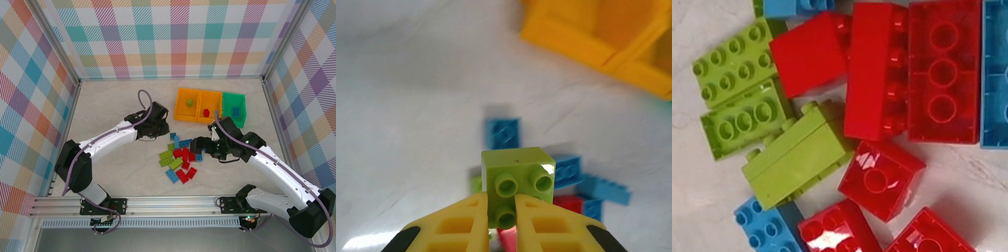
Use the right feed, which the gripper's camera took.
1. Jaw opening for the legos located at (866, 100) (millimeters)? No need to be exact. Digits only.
28
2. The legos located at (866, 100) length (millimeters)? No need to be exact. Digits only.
63
